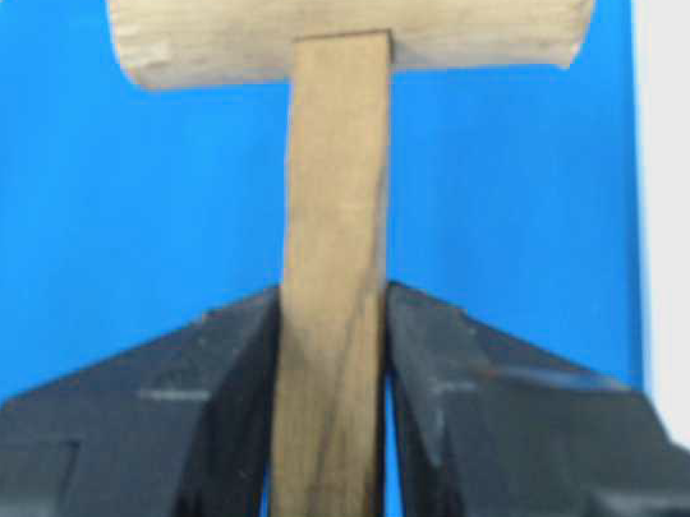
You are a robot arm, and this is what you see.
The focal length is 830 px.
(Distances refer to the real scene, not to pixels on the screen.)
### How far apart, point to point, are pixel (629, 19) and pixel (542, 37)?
8.0 inches

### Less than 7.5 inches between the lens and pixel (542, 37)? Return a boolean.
true

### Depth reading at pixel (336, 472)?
5.0 inches

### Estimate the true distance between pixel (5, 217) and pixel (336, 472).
10.1 inches

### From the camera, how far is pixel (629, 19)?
12.9 inches

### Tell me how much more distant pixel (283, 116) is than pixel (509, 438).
10.5 inches

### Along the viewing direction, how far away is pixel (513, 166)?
12.1 inches

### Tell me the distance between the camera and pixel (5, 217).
13.3 inches

